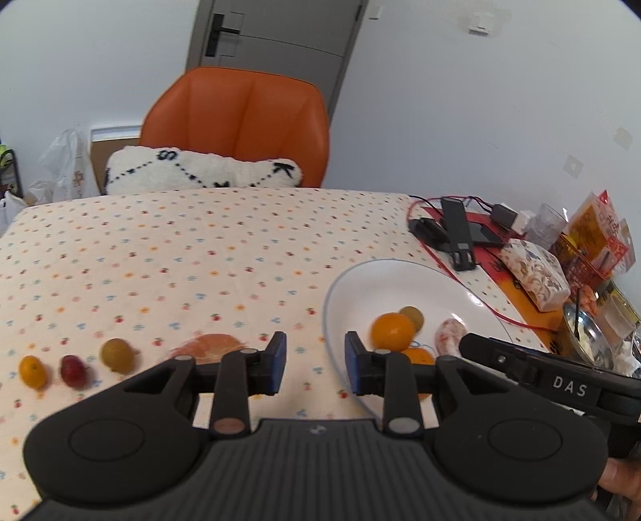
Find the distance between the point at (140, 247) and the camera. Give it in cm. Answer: The depth is 28cm.
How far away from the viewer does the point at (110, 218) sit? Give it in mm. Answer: It's roughly 307mm from the lens.
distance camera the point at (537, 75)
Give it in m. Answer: It's roughly 0.60m from the lens.
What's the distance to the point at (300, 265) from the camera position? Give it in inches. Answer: It's roughly 13in from the lens.
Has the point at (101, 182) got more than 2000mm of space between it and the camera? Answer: No
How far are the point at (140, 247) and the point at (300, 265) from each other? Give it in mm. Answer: Just about 181mm.
